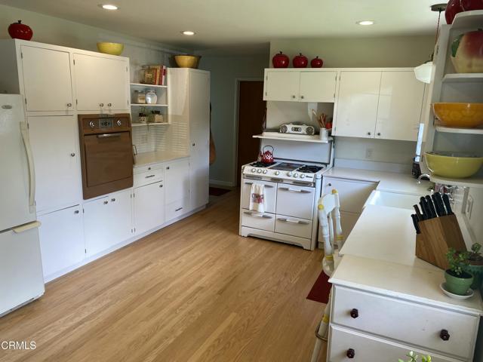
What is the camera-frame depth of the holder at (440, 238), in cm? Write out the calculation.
Edge pixels: (442, 216), (442, 269)
Physical size across the line of sight ≈ 26.6 cm
Size in pixels = 269 - 216 = 53 px
Focal length ≈ 360 px
Depth = focal length × physical size / size in pixels = 360 × 26.6 / 53 = 180.7 cm
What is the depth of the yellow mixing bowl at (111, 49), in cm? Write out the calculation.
Edge pixels: (96, 45), (123, 49)
Physical size across the line of sight ≈ 28.6 cm
Size in pixels = √((123 - 96)² + (49 - 45)²) = 27 px
Depth = focal length × physical size / size in pixels = 360 × 28.6 / 27 = 381.3 cm
